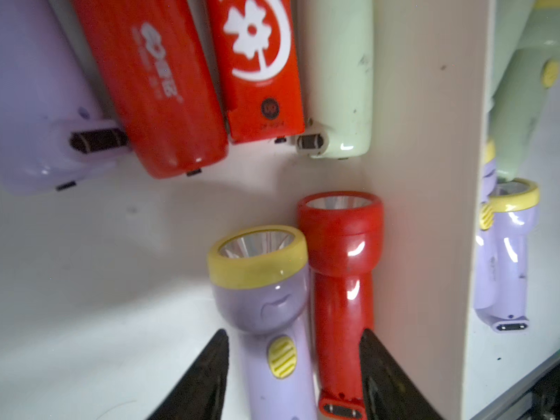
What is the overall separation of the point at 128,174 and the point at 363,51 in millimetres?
118

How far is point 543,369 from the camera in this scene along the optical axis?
29.2 centimetres

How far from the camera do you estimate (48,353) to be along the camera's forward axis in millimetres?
111

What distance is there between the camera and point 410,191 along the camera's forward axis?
0.108 meters

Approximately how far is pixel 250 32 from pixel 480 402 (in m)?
0.384

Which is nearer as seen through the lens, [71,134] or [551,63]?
[71,134]

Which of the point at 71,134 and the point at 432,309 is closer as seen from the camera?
the point at 71,134

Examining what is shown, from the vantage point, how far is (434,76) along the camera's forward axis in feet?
0.299

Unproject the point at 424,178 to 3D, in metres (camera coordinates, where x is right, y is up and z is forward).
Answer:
(0.064, 0.013, 0.100)

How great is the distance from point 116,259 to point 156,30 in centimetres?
9.1

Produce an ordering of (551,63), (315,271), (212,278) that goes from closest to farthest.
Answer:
(212,278)
(315,271)
(551,63)

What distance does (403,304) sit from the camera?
0.389 feet

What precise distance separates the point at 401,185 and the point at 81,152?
0.126 meters

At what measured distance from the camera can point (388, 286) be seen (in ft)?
0.414

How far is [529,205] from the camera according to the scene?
15.6cm

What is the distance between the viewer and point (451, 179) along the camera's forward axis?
9.0cm

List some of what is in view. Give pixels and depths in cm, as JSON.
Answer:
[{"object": "box wall", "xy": [431, 182], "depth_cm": 9.8}, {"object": "red flashlight", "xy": [343, 254], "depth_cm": 11.0}, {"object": "lilac flashlight", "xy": [267, 309], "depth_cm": 9.6}]

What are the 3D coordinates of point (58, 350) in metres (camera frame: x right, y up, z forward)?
(-0.098, -0.059, 0.112)
